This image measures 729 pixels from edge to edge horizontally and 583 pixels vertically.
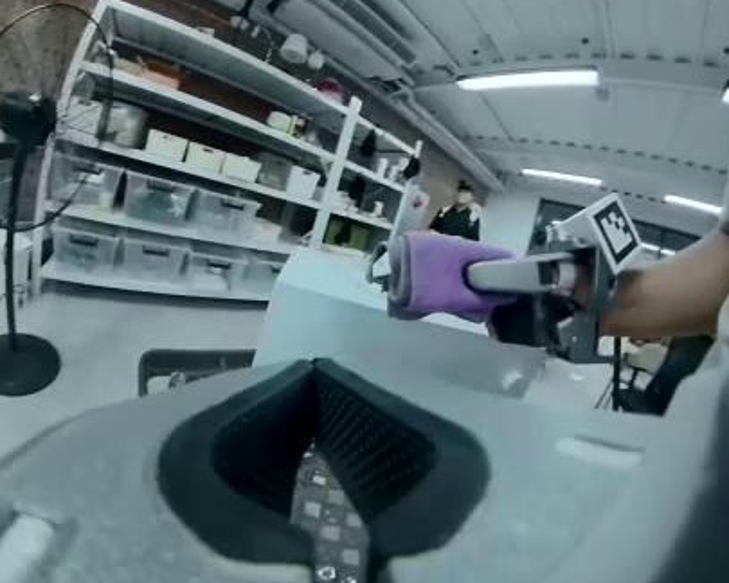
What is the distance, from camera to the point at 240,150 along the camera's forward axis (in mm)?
1950

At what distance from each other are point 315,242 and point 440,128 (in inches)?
96.21

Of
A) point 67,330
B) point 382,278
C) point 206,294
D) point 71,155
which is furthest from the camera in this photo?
point 206,294

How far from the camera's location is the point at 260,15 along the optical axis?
56.62 inches

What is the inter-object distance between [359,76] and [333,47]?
0.517 m

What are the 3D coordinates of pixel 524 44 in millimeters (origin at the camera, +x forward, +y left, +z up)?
(1600, -1496, 1971)

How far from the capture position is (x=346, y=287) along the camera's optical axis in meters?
0.392

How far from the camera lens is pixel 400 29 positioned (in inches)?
71.91

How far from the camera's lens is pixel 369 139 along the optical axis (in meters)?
2.159

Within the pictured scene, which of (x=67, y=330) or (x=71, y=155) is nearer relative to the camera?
(x=71, y=155)

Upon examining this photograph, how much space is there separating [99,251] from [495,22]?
3371mm

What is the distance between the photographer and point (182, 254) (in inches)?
60.26

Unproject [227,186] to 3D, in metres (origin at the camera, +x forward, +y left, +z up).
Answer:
(1.656, 0.966, 0.730)

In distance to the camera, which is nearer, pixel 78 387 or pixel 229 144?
pixel 78 387

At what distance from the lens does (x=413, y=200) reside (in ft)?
9.754

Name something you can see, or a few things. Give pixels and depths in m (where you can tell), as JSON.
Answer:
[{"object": "cloth", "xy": [432, 276], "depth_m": 0.219}, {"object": "thin glassy strip", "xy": [324, 533]}]

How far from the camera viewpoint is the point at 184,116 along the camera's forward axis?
59.47 inches

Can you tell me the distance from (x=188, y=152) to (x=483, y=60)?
9.186 feet
